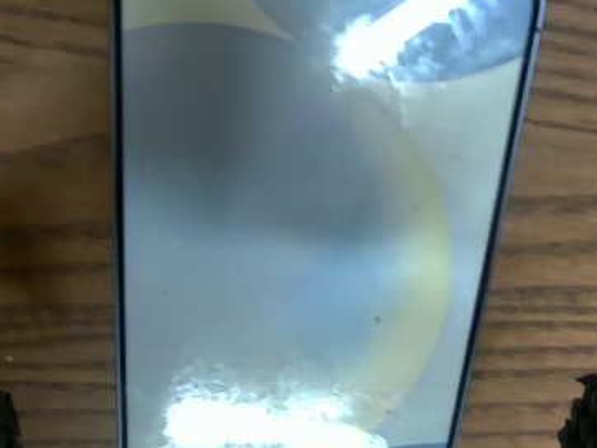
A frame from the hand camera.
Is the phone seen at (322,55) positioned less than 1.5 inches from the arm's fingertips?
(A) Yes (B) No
B

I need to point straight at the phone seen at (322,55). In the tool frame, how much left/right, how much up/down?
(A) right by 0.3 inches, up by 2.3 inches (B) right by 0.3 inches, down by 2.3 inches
A

